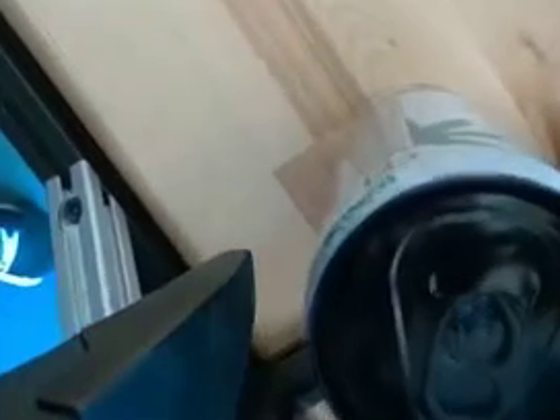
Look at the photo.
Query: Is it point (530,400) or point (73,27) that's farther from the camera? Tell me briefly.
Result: Looking at point (530,400) and point (73,27), the one further back is point (73,27).
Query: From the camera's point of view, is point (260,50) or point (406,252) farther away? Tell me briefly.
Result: Between point (406,252) and point (260,50), the greater distance from the camera belongs to point (260,50).
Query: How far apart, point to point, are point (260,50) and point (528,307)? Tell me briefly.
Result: In the real scene, point (260,50) and point (528,307) are separated by 17.8 cm, point to point.
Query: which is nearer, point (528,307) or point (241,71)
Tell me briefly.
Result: The nearer to the camera, of point (528,307) and point (241,71), is point (528,307).
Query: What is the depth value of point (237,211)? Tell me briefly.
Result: From where the picture was taken, point (237,211) is about 28.1 cm away.
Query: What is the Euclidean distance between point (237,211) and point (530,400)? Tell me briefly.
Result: The straight-line distance between point (237,211) and point (530,400) is 18.2 cm.
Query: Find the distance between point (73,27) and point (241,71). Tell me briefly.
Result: Going straight from point (73,27) to point (241,71) covers 6.7 cm.
